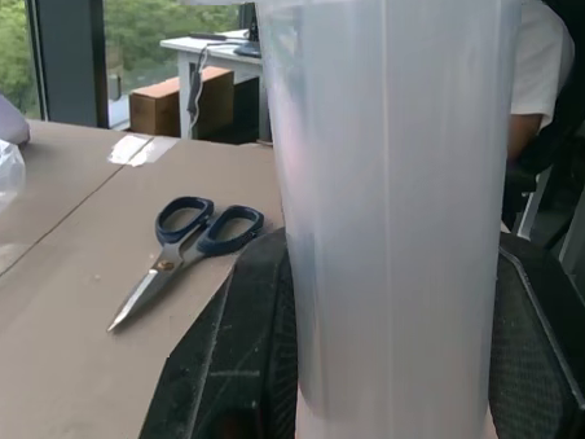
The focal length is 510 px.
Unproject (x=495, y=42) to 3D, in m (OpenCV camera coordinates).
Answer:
(0.026, -0.023, 0.063)

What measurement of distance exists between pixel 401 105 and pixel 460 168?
1.1cm

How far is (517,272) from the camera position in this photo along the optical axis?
71 millimetres

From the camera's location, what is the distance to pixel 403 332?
2.87 inches

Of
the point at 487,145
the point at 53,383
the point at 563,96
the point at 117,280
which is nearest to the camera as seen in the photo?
the point at 487,145

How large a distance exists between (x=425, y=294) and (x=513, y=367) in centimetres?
1.7

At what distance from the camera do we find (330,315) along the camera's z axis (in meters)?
0.076

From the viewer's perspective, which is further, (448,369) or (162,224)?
(162,224)

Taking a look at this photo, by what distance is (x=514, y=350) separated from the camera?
7.0 centimetres

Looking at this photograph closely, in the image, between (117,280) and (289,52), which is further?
(117,280)

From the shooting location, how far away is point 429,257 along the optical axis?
6.8 cm

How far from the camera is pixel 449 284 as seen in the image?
0.229ft

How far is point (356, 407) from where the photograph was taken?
8.1 cm

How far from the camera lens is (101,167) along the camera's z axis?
0.524 meters

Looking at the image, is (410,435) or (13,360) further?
(13,360)

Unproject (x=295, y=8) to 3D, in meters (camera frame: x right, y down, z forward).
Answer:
(0.000, -0.027, 0.065)

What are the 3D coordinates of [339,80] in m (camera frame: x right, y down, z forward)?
(0.006, -0.018, 0.064)

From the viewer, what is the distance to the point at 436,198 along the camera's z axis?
0.215 feet

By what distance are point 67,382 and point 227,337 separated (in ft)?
0.765

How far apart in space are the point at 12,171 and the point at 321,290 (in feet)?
1.286

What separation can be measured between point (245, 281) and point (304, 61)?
0.033 meters

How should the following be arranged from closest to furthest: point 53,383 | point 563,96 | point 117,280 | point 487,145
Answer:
point 487,145
point 53,383
point 117,280
point 563,96

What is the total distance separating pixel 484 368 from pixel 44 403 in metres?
0.237
